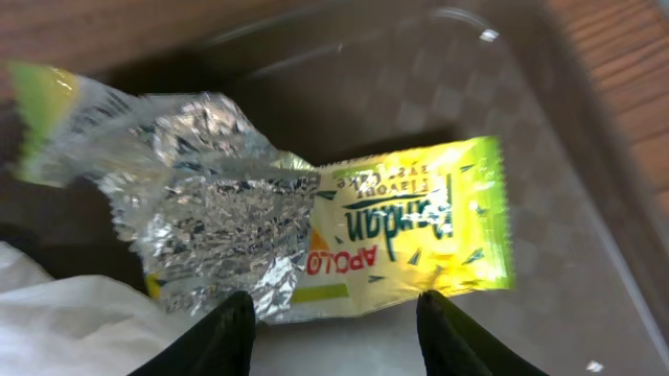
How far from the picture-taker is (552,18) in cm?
15.4

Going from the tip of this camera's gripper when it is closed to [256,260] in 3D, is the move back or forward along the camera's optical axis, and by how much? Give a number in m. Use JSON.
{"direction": "forward", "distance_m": 0.020}

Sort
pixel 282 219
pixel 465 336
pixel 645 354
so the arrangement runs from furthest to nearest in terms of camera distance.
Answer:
pixel 645 354
pixel 282 219
pixel 465 336

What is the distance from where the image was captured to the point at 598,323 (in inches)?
5.46

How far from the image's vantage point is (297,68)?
0.137 metres

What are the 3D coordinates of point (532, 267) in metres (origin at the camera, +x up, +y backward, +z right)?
(-0.033, -0.138, 0.080)

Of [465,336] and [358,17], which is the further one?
[358,17]

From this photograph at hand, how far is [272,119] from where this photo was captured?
13.3cm

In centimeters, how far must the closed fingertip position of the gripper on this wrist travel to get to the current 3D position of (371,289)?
2.6

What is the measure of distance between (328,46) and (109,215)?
10.6 cm

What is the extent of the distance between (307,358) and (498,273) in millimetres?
74

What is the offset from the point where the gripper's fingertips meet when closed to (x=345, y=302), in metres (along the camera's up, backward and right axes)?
(-0.006, -0.023, 0.004)

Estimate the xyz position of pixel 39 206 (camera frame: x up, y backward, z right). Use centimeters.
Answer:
(-0.6, -11.8, -10.5)

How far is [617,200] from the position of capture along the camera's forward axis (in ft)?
0.485

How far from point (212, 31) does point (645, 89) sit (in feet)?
0.657

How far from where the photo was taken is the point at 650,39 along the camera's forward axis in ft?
0.543

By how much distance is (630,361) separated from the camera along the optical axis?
5.44 inches

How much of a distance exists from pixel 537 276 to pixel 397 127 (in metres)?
0.084

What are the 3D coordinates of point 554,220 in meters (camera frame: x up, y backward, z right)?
(-0.014, -0.142, 0.092)

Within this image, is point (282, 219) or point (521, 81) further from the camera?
point (521, 81)

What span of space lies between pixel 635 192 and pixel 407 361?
0.417ft

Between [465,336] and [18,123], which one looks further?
[18,123]

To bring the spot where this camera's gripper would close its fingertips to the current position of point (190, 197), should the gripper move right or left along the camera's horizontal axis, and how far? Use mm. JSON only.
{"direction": "left", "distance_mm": 48}

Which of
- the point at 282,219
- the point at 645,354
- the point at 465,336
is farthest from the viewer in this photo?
the point at 645,354

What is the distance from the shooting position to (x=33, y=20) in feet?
0.422

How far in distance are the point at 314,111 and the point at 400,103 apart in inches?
1.42

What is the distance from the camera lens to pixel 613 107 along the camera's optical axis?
0.158 m
